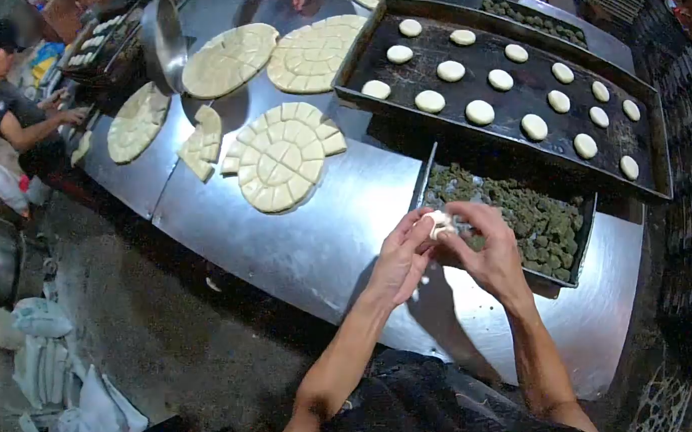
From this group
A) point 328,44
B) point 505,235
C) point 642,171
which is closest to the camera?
point 505,235

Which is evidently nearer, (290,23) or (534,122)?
(534,122)

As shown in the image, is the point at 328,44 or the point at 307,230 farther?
the point at 328,44

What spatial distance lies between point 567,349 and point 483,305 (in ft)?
0.75

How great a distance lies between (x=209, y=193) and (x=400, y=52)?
57.3cm

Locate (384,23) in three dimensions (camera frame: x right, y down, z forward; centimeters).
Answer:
(8.3, -49.3, 67.7)

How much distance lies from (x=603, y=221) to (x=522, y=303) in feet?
1.43

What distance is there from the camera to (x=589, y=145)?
1.629ft

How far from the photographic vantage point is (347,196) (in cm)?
65.6

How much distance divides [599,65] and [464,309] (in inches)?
30.78

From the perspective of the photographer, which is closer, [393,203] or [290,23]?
[393,203]

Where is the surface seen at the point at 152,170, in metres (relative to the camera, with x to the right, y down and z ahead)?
(-0.588, -0.134, 0.791)

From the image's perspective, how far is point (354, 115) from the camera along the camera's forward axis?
2.346ft

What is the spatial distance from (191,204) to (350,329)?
542mm

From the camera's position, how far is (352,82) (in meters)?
0.65

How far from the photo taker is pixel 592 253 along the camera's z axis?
0.52m

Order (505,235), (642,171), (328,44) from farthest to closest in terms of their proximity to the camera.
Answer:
1. (328,44)
2. (642,171)
3. (505,235)

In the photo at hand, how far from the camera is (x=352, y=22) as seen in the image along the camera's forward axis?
2.669ft

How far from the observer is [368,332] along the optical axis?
40.5 centimetres

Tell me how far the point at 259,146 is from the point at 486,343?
664 millimetres

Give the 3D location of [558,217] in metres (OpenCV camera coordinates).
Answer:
(0.442, 0.002, 0.538)

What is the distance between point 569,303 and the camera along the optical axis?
0.51m

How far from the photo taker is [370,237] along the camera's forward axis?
626mm
